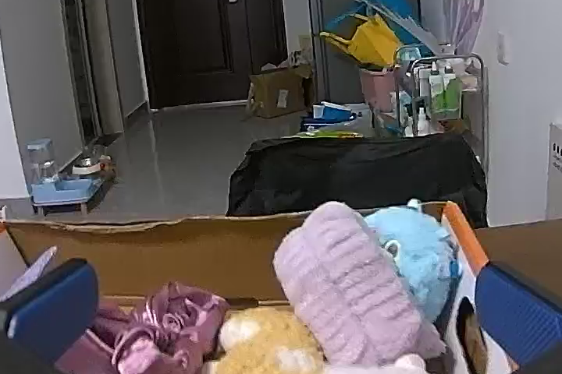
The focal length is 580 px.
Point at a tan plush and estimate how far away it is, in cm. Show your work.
Pixel: (268, 365)
Endpoints: (205, 364), (323, 366)
Size in the image = sqrt((323 - 205)^2 + (366 - 364)^2) = 118 px
Real size: about 5.2 cm
Depth = focal length * real size / size in the image = 580 * 5.2 / 118 = 25.6 cm
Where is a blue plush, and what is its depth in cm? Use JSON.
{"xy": [414, 239], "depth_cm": 31.5}
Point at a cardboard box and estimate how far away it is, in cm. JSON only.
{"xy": [276, 91], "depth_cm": 416.9}
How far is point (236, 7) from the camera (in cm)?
459.3
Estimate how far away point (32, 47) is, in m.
2.799
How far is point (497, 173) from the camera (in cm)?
179.9
